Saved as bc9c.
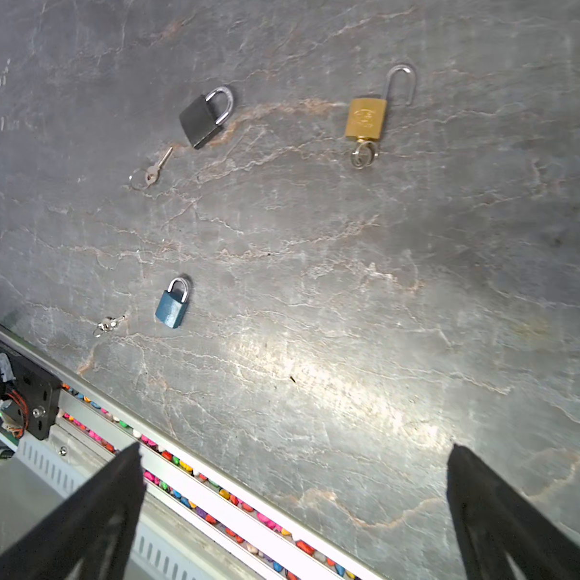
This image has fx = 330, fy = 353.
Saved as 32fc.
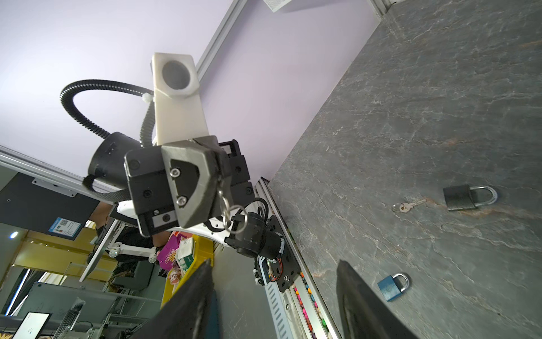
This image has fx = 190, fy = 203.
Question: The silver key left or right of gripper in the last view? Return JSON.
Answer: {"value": "right"}

